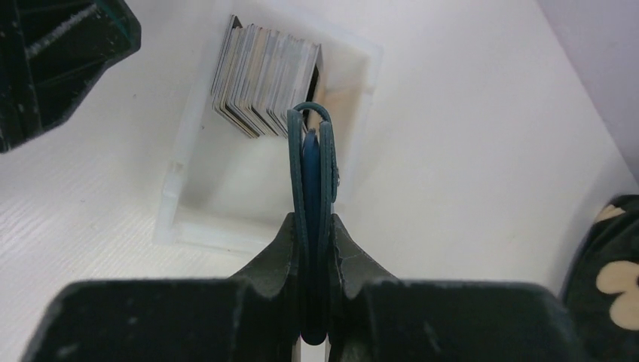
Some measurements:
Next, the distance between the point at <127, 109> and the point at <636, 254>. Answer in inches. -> 22.3
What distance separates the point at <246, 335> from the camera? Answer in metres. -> 0.033
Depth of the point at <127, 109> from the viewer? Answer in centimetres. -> 24.7
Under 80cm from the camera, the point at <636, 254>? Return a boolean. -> true
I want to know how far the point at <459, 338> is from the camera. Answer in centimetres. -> 3.0
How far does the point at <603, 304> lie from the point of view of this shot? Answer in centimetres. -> 38.6
